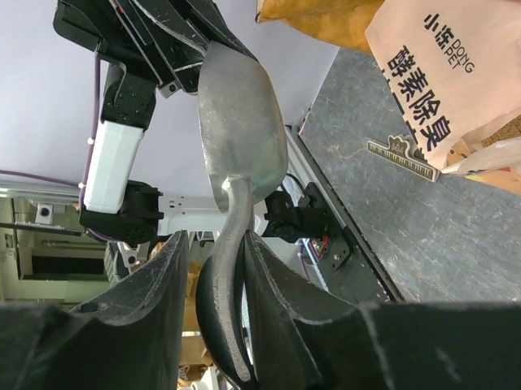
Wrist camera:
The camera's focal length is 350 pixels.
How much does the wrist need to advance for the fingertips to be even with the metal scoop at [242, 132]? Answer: 6.0 centimeters along the approach axis.
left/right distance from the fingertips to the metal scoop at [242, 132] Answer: Looks like 1.5 centimeters to the right.
